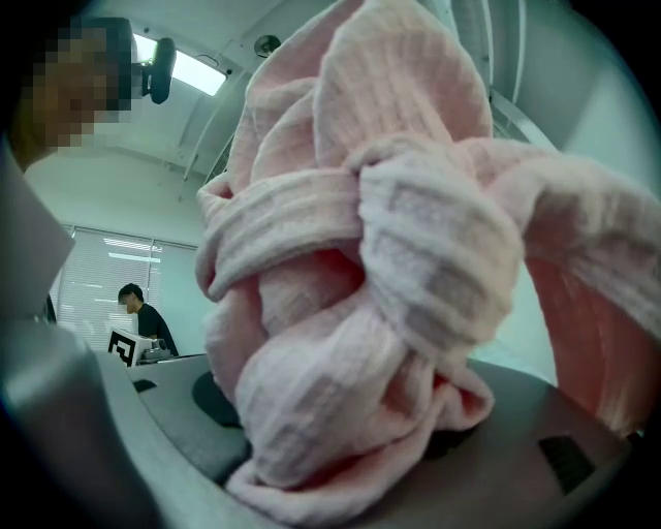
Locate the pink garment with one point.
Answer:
(350, 311)

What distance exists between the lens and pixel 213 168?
4.011 ft
